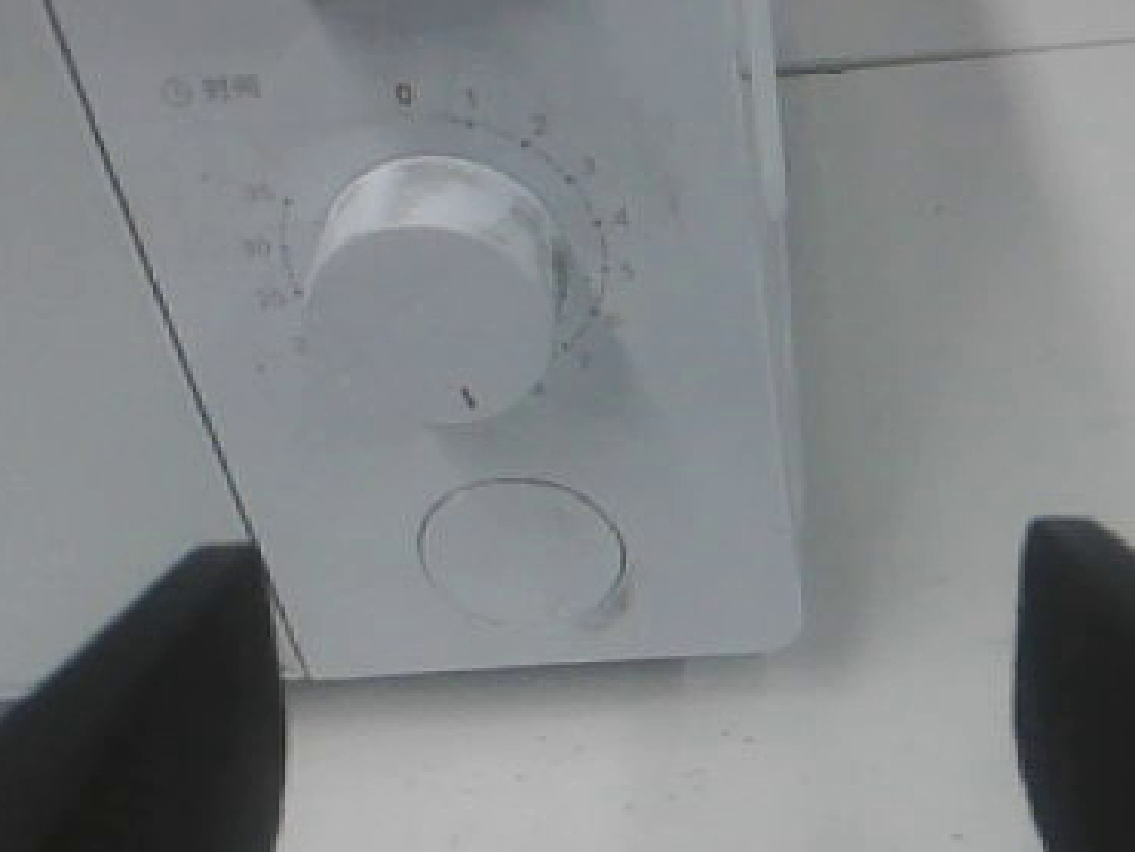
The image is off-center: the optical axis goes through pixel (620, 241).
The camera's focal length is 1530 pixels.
What would the coordinates of the timer knob be in the camera's reference frame (x forward, y left, z up), in cm?
(21.0, 2.6, -0.7)

Report the vector from the camera to the button as three numbers in cm, with axes x forward, y left, z up.
(25.7, 1.6, -5.4)

